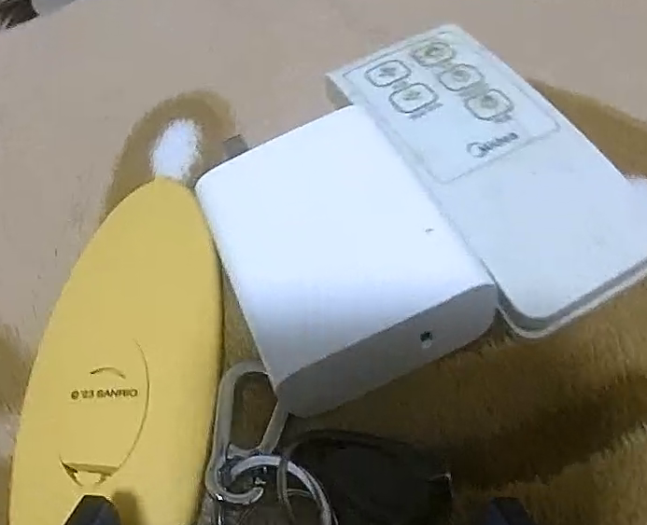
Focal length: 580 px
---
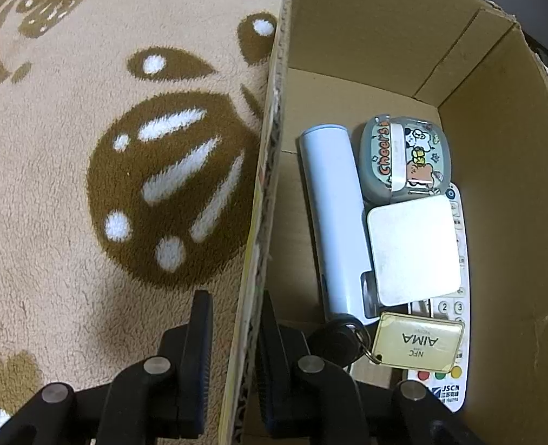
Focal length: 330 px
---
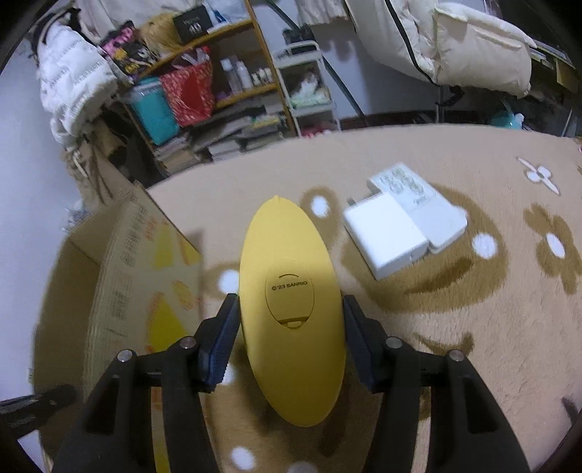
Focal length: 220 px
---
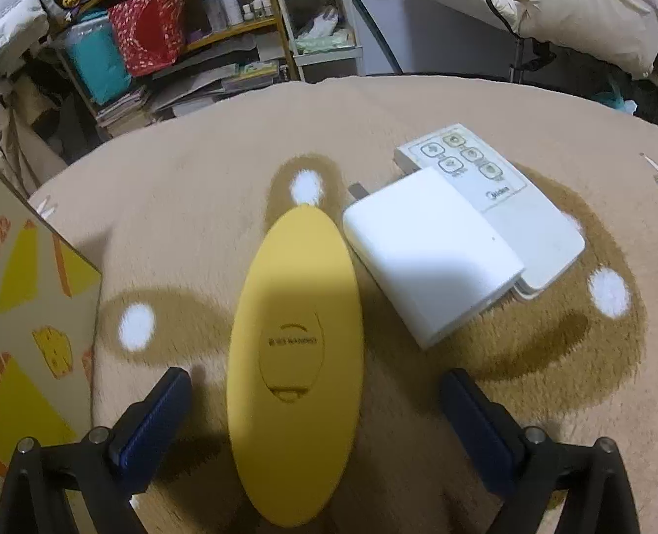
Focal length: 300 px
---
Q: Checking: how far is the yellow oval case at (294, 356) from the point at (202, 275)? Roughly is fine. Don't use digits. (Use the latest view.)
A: Seven centimetres
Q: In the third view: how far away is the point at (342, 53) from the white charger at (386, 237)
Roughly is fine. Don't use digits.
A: One hundred eighteen centimetres
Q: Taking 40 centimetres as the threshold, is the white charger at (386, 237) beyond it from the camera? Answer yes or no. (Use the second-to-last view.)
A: No
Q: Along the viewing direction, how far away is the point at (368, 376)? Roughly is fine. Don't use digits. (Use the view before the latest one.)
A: Seven centimetres
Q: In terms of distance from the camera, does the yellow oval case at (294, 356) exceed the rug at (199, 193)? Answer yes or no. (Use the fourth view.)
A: No
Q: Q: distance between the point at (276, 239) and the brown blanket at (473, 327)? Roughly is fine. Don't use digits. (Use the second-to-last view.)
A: Sixteen centimetres
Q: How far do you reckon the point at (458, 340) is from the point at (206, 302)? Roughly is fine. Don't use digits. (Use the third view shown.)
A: Twenty-two centimetres
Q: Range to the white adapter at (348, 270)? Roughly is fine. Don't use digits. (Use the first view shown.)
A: Twelve centimetres
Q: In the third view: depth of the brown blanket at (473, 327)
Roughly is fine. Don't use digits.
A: Twelve centimetres
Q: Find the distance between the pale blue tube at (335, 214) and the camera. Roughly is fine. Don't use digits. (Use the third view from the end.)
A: Seventeen centimetres
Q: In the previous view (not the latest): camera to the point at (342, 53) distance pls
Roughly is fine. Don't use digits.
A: Eighty-two centimetres
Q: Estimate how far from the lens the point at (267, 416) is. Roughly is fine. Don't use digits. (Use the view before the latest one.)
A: Thirteen centimetres
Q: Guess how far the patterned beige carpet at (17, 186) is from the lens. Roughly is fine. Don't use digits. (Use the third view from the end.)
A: Seventeen centimetres
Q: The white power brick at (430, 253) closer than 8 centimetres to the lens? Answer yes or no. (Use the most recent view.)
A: No
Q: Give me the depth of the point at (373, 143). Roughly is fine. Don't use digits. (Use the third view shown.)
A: Twenty-nine centimetres
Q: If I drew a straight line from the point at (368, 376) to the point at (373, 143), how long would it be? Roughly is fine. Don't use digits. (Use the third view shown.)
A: Thirty-one centimetres
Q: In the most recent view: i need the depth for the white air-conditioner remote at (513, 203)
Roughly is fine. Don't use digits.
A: Thirteen centimetres
